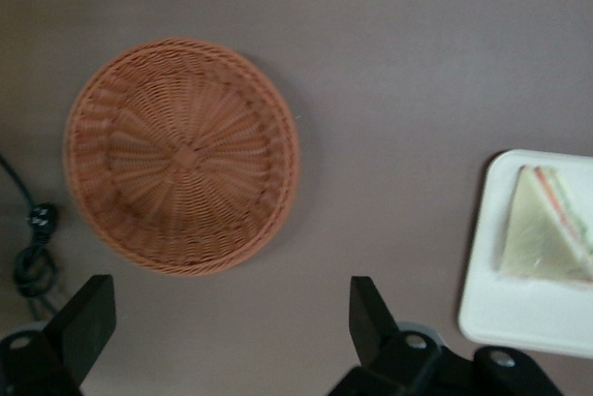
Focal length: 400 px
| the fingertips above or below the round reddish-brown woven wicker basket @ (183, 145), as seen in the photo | below |
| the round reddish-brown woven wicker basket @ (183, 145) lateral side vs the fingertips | left |
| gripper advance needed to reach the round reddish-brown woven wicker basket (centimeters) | 36.7 |
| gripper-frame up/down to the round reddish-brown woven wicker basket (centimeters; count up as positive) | +0.2 |
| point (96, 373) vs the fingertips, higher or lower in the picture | lower |
